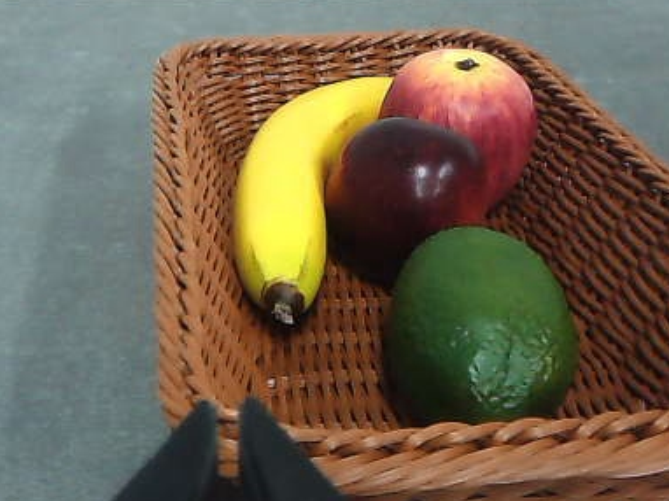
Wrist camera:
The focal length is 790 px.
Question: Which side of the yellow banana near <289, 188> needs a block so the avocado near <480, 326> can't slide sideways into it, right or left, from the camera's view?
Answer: Right

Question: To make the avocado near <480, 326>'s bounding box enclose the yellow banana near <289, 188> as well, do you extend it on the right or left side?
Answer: Left

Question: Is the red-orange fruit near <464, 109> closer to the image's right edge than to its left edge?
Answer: Yes

